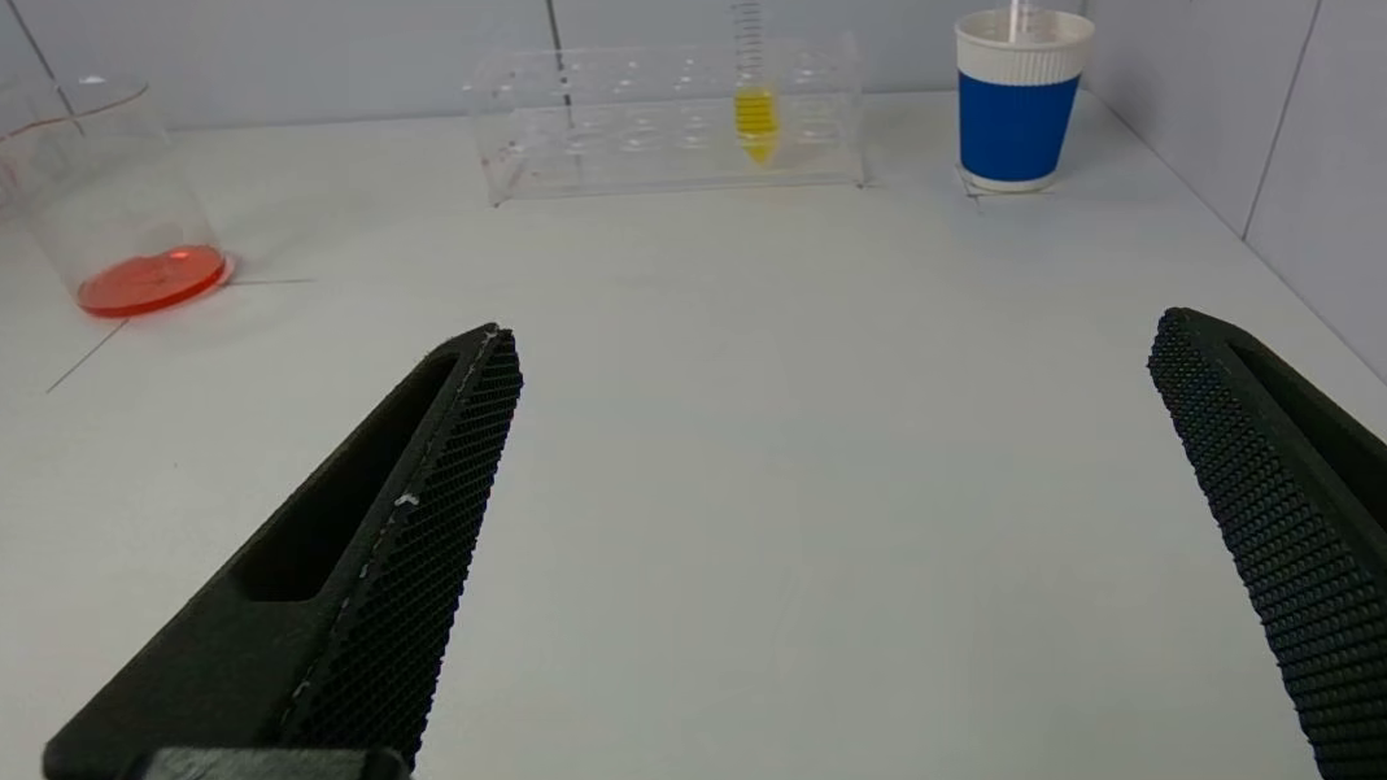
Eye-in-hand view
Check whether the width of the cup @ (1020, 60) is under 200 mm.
yes
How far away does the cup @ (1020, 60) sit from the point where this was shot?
I'd estimate 45.6 cm.
